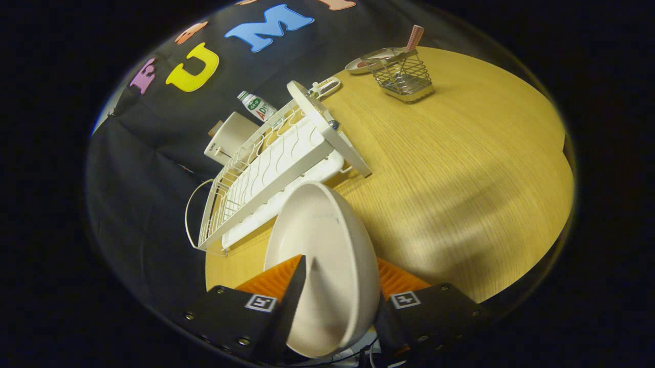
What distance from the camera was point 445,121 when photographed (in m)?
0.162

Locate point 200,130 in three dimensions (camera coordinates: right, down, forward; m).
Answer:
(-0.712, -0.376, 0.638)

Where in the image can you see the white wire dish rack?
[266,168]

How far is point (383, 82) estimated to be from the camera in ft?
0.753

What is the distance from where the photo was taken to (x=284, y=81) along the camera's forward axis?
59.2 cm

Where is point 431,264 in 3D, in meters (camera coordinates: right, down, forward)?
(0.081, 0.069, 0.107)

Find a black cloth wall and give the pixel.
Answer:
[138, 168]

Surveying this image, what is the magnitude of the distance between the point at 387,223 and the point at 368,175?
73mm

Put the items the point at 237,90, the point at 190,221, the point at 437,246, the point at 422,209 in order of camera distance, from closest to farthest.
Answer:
the point at 437,246, the point at 422,209, the point at 237,90, the point at 190,221

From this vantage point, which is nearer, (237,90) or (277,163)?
(277,163)

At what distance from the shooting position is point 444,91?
0.181m

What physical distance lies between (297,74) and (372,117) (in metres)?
0.616

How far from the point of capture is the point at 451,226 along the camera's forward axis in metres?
0.113

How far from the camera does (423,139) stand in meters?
0.173

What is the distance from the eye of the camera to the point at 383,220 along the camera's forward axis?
0.518 ft

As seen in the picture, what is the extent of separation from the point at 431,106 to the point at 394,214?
193mm

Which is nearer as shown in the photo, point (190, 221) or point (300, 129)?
point (300, 129)

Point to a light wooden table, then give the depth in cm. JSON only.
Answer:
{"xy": [460, 153], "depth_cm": 13.5}

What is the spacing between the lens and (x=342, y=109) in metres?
0.328

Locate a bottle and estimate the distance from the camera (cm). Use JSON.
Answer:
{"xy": [257, 106], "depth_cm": 39.9}

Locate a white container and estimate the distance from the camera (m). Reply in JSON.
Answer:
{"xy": [230, 137], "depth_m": 0.390}

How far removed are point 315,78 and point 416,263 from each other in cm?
84.7
